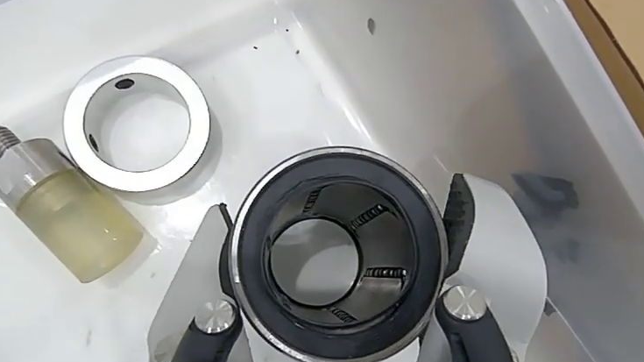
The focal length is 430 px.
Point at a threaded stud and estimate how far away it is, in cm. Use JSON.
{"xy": [64, 211], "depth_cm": 13.7}
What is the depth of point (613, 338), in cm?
11.7
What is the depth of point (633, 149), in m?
0.085
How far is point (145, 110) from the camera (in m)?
0.164
